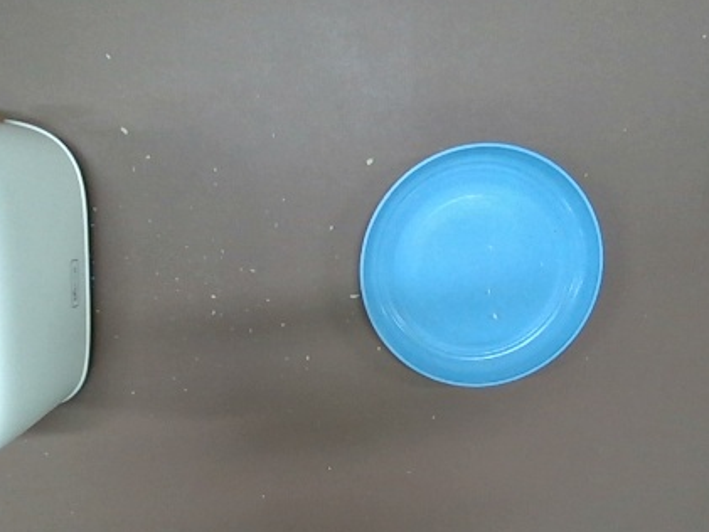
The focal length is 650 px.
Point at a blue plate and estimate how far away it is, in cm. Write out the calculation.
Position in the image: (482, 256)
Endpoints: (481, 143), (481, 386)
Size in pixels = 386 - 143 = 243 px
Physical size ≈ 20.0 cm
Depth = focal length · physical size / size in pixels = 650 · 20.0 / 243 = 53.5 cm
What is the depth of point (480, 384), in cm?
56.1
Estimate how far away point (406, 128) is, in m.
0.521
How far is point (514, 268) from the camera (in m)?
0.549
